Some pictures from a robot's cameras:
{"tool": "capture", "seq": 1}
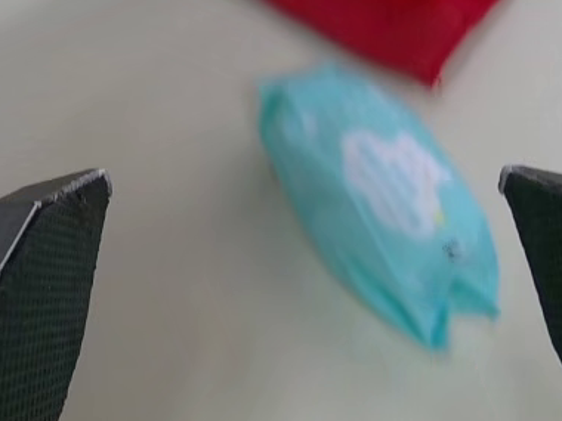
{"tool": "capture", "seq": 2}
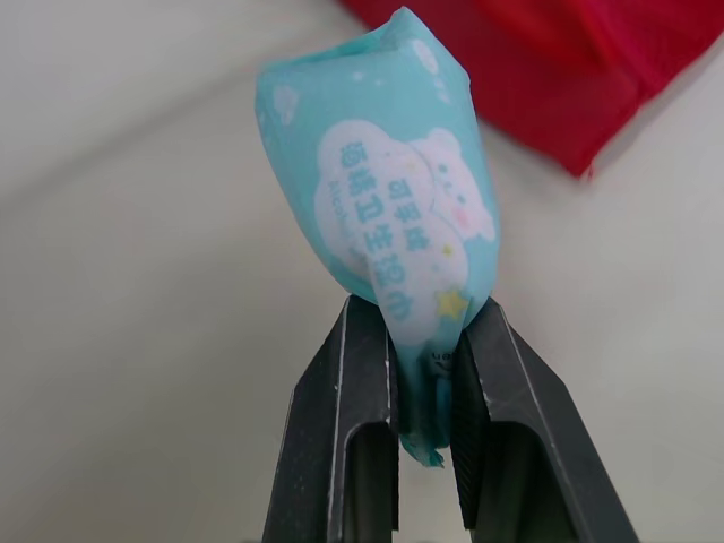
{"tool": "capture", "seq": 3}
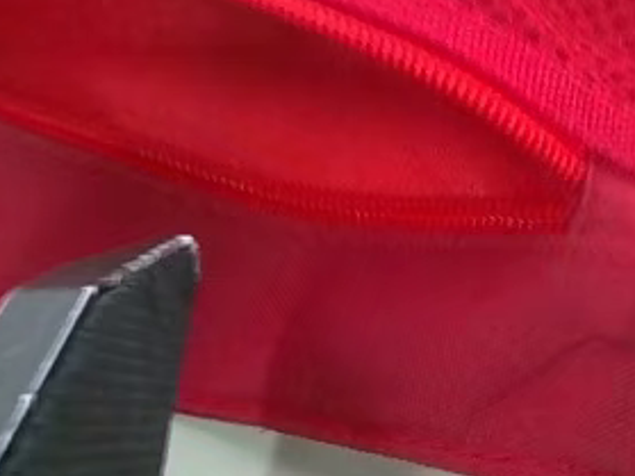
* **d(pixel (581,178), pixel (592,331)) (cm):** 2.1
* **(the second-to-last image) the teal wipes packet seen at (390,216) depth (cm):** 6.5
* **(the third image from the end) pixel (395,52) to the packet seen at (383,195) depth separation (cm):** 6.6
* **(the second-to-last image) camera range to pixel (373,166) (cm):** 6.6
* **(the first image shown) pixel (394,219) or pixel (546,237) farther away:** pixel (394,219)
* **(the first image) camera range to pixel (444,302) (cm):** 18.1
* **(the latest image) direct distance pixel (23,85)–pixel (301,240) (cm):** 4.6
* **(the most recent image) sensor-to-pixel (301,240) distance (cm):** 12.1
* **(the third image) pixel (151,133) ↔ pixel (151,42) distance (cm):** 1.3
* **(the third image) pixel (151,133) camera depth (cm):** 12.7
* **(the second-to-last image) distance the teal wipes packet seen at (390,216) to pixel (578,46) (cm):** 14.0
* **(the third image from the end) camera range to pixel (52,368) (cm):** 7.4
